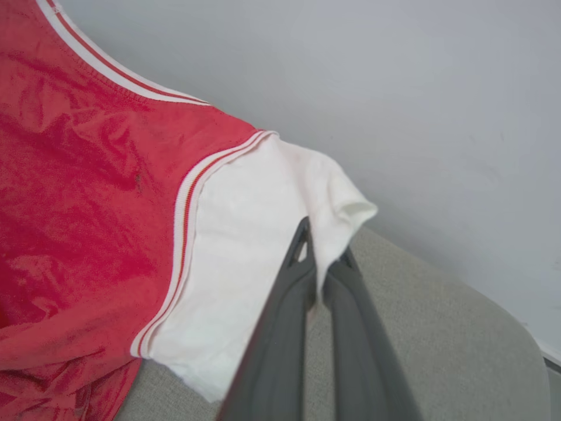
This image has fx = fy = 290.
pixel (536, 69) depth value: 10.4 in.
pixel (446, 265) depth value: 22.6 in.
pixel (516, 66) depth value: 10.7 in.
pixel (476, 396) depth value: 11.3 in.
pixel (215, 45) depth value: 18.7 in.
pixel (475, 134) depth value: 13.8 in.
